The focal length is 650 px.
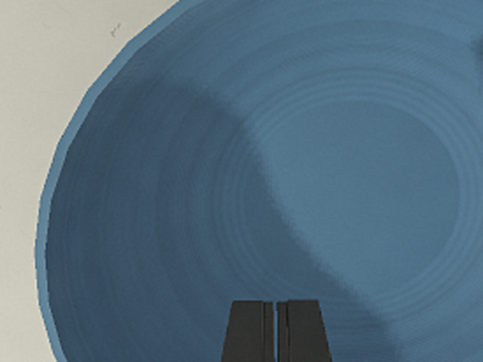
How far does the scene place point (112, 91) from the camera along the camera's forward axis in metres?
0.179

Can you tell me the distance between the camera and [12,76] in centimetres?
23.5

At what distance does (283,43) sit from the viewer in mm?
208

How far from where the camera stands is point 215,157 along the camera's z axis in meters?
0.236

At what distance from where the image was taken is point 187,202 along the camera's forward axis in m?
0.238

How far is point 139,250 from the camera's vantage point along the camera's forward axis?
0.231 m

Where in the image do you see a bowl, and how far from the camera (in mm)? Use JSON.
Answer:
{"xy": [395, 197], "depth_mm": 242}
